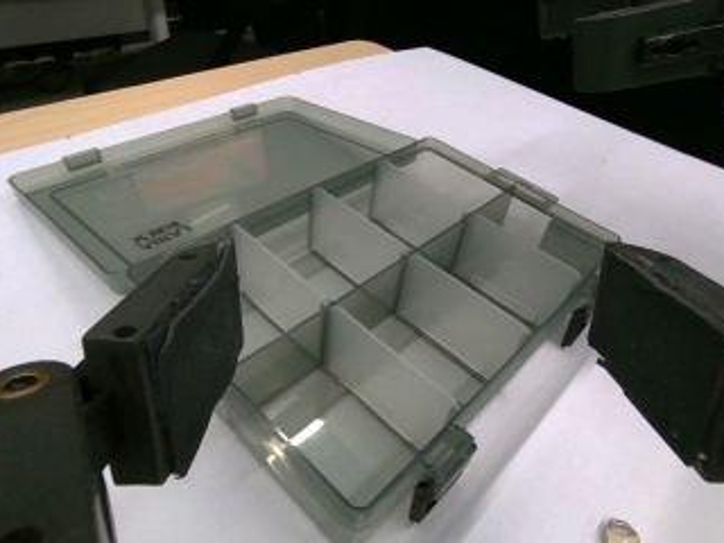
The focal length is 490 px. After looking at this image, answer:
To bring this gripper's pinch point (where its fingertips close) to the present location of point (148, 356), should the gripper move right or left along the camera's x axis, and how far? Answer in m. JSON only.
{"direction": "left", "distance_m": 0.045}

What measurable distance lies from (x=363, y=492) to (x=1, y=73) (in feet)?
6.963

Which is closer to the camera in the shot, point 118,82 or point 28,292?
point 28,292

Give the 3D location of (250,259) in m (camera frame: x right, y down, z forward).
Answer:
(-0.050, -0.006, 0.222)

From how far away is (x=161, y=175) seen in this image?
0.309m

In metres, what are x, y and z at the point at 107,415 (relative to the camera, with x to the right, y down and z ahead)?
(-0.035, 0.020, 0.069)

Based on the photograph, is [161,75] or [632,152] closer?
[632,152]

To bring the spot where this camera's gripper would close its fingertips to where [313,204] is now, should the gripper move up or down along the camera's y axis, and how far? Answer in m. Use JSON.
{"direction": "up", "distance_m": 0.036}

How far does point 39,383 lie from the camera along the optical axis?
65mm

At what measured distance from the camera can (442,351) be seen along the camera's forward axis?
23.1 centimetres

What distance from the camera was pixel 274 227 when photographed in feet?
0.797

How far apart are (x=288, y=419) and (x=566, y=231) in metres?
0.175

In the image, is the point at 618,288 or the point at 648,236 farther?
the point at 648,236

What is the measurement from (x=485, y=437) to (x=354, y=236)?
0.110m

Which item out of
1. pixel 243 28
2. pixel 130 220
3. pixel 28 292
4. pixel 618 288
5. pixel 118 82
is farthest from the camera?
pixel 118 82

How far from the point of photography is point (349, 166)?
345 millimetres

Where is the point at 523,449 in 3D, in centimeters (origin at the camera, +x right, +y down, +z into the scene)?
(6.7, 7.4, 20.0)

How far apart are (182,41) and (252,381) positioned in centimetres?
107.4

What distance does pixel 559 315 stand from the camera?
206 millimetres

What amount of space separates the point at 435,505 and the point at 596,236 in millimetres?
158

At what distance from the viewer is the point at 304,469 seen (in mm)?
145

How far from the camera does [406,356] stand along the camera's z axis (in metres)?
0.229

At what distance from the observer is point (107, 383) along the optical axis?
0.070 m

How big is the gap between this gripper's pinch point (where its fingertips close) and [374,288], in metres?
0.100

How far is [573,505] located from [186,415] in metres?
0.166

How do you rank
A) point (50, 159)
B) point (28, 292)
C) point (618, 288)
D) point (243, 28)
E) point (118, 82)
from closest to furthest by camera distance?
point (618, 288) < point (28, 292) < point (50, 159) < point (243, 28) < point (118, 82)

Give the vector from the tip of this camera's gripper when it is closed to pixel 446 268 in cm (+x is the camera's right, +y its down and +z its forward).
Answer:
(3.1, -0.4, 15.3)
